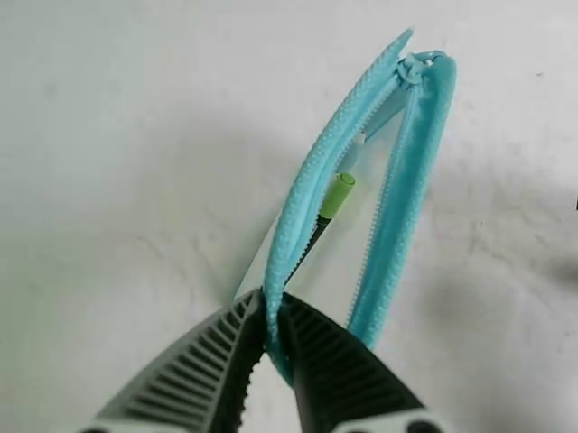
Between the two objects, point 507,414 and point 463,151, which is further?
point 463,151

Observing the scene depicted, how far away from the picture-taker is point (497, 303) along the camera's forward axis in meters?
0.293

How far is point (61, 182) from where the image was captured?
1.115 feet

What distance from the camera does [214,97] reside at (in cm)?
34.9

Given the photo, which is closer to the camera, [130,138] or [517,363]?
[517,363]

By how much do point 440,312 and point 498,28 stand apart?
0.800ft

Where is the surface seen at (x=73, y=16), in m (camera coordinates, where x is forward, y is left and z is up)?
(0.378, 0.200, 0.187)

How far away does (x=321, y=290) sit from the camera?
30.2cm

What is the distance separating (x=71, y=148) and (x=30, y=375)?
18.2 cm

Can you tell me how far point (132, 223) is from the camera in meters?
0.327

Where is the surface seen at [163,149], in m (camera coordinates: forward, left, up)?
(0.341, 0.105, 0.058)

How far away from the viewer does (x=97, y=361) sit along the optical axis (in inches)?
11.94

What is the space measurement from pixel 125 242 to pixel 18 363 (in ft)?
0.389

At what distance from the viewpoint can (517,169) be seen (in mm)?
315

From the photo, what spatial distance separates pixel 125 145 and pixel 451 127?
268mm

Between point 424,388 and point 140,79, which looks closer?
point 424,388

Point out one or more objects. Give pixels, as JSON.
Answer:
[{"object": "pen", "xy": [334, 198]}]

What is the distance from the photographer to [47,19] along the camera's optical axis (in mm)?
379
